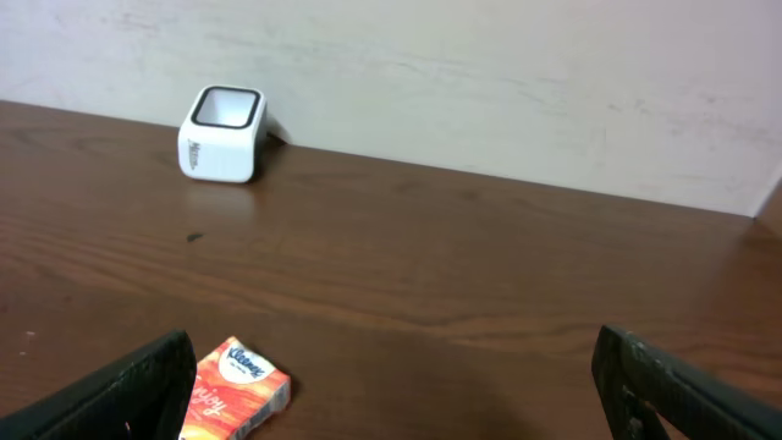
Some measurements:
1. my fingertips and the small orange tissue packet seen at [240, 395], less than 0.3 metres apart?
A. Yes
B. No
A
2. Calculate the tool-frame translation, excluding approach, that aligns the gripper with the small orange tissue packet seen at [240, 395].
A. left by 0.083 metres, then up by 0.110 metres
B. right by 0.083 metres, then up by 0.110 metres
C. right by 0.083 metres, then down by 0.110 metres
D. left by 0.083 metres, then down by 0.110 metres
D
